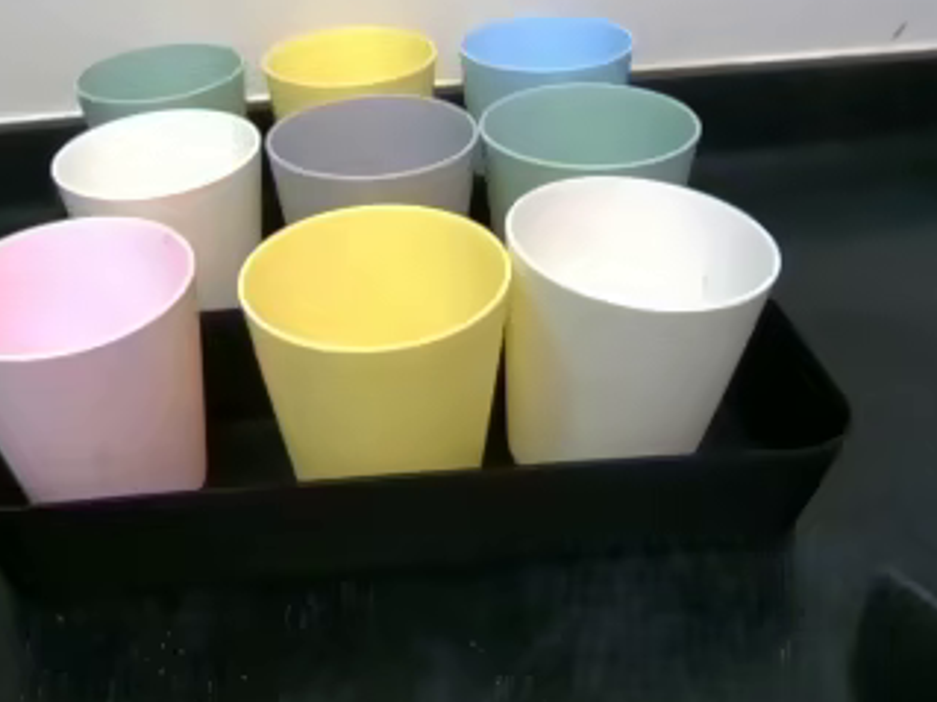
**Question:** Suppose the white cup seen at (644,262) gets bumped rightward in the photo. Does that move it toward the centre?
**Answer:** No

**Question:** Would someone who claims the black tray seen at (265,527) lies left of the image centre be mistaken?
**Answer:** No

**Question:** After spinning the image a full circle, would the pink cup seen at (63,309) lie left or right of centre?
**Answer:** Left

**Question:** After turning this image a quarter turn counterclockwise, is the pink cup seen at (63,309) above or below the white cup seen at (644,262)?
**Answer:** Below

